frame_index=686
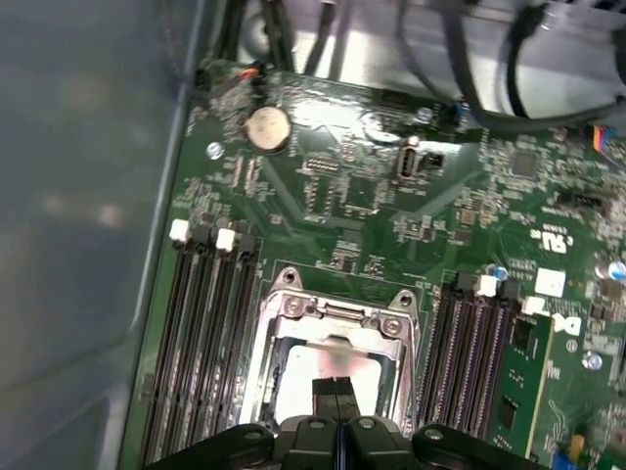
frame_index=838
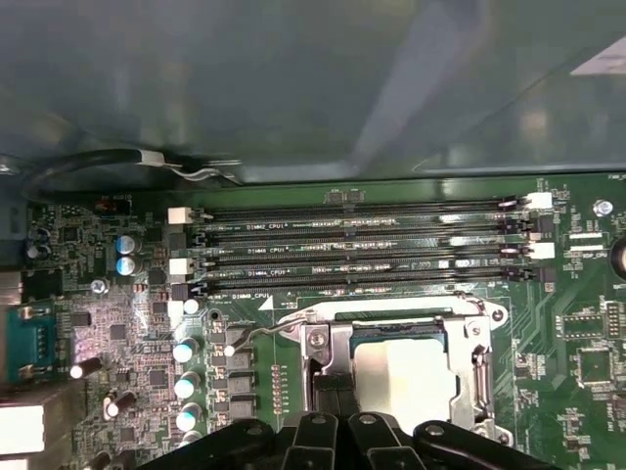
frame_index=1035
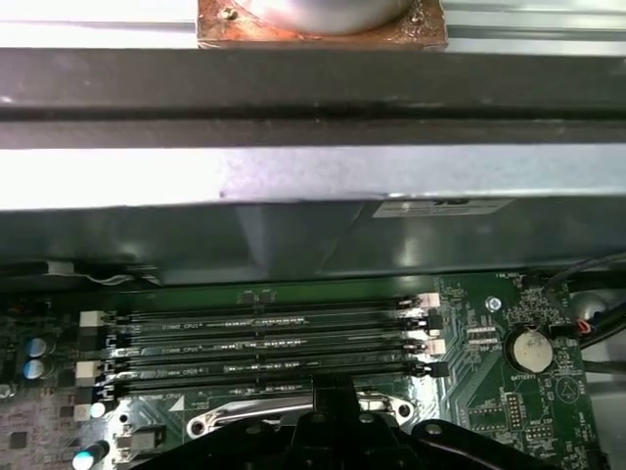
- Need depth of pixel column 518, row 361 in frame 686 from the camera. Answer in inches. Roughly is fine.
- I'd say 6 in.
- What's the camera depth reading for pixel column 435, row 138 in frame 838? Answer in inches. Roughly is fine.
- Roughly 5 in from the viewpoint.
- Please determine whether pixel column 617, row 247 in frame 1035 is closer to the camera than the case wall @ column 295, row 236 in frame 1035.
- No.
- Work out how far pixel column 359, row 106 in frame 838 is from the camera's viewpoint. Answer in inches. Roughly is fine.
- The camera is 4 in from pixel column 359, row 106 in frame 838.
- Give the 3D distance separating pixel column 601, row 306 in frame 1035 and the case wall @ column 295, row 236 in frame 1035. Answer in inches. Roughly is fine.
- They're about 8 in apart.
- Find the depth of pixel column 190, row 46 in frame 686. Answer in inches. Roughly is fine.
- Around 7 in.
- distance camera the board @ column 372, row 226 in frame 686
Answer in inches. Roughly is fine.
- About 7 in from the camera.
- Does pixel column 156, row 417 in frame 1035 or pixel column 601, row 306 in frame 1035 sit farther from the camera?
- Probably pixel column 601, row 306 in frame 1035.
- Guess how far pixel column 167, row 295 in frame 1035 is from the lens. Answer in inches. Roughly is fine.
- The camera is 7 in from pixel column 167, row 295 in frame 1035.
